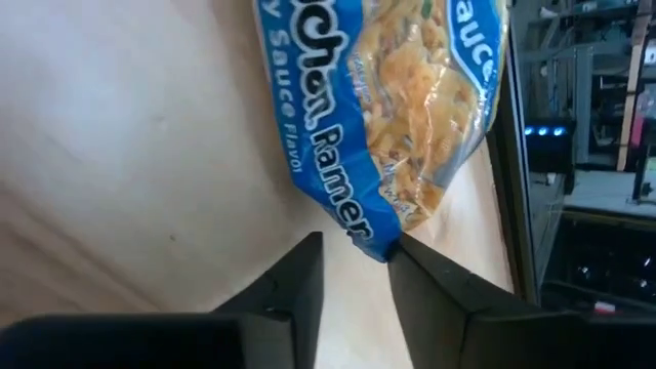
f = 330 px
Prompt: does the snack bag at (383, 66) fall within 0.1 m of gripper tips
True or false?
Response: true

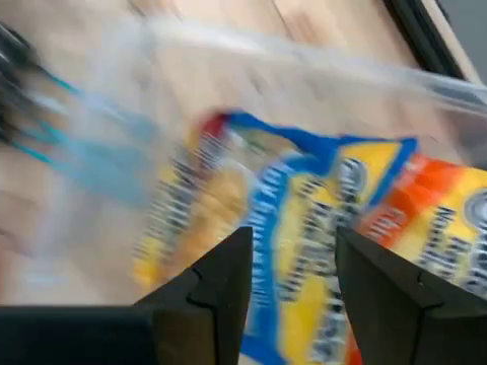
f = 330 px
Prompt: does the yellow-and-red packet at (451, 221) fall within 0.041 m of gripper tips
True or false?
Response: false

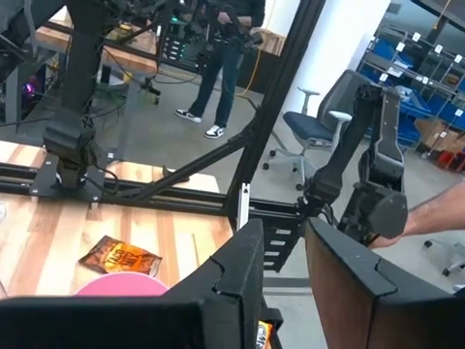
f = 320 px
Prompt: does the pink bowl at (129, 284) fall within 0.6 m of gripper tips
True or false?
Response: true

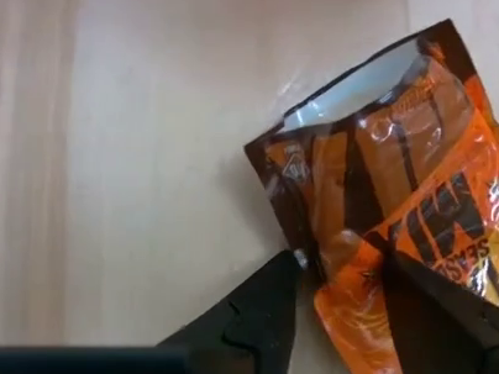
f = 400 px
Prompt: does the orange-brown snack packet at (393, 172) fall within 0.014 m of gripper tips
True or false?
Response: false

